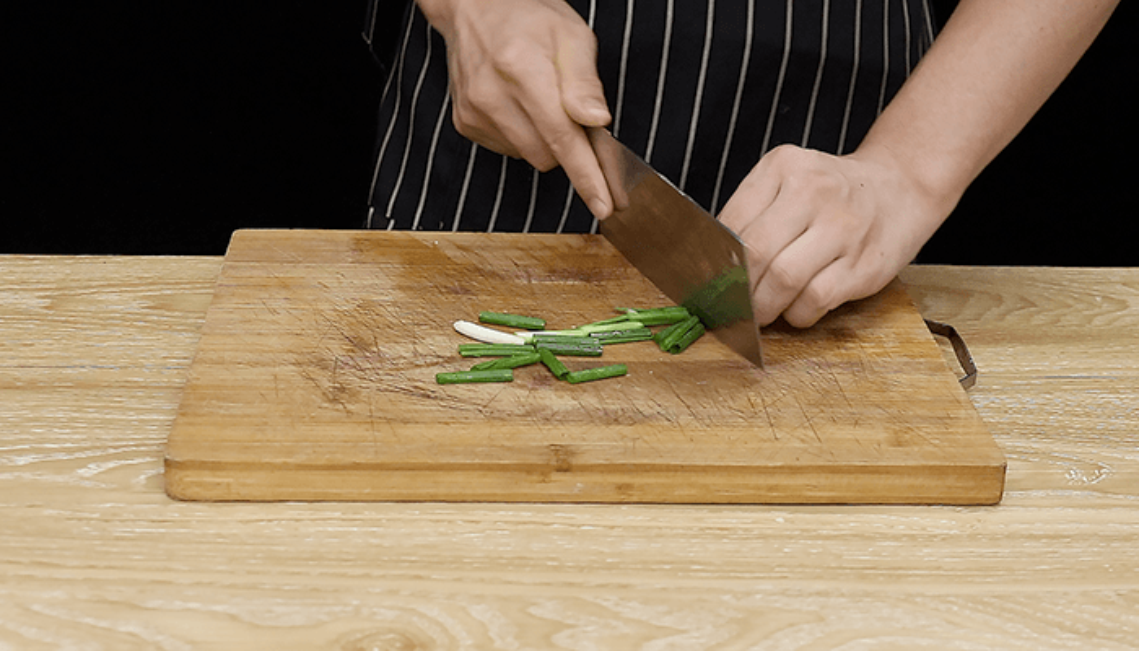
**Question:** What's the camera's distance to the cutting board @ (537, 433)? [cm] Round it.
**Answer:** ~105 cm.

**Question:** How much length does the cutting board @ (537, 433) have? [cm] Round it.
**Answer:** ~46 cm.

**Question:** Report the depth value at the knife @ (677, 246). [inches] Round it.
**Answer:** ~47 in.

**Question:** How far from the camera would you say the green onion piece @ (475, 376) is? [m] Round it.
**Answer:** ~1.10 m.

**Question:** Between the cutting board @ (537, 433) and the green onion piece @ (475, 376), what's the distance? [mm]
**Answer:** ~63 mm.

